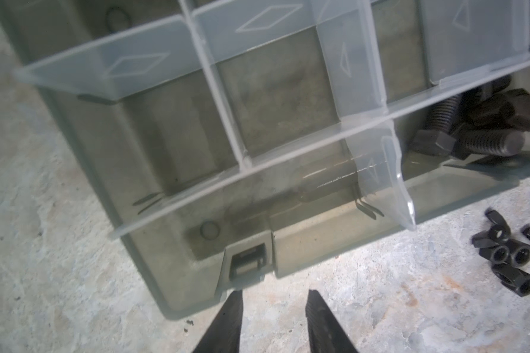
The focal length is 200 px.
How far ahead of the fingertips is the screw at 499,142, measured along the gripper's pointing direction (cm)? That'd be 5.9 centimetres.
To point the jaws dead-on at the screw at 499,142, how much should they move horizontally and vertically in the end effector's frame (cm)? It's 13.9 centimetres right and 5.4 centimetres up in the gripper's frame.
